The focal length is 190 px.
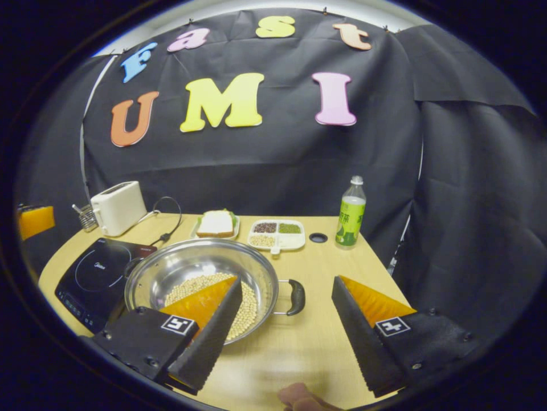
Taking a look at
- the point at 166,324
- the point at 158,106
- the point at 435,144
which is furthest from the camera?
the point at 158,106

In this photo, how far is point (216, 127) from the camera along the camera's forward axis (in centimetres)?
68.3

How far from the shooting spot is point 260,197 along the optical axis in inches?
30.61

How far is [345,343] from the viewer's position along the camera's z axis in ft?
0.621

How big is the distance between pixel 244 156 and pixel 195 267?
53.0 centimetres

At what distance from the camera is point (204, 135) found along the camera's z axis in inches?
27.27

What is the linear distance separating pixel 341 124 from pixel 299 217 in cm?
46.6

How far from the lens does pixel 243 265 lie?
0.344 meters

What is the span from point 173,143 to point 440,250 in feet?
4.102

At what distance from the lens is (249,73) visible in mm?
600

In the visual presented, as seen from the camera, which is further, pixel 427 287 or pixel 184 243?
pixel 427 287

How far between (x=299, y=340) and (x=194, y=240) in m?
0.309

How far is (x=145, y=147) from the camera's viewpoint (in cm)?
66.3

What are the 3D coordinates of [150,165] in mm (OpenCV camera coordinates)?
(-574, -213, 694)

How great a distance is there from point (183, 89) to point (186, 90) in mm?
15

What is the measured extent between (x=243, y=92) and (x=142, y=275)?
792 mm

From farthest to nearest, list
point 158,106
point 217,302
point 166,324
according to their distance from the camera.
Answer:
1. point 158,106
2. point 217,302
3. point 166,324

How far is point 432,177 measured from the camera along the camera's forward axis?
1.803 ft

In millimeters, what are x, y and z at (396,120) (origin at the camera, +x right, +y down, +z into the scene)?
(535, -439, 596)

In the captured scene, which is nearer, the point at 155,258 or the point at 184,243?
the point at 155,258

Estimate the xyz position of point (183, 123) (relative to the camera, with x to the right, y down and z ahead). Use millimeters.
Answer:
(-407, -410, 667)

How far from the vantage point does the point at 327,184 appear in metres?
0.752

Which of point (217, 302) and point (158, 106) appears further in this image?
point (158, 106)
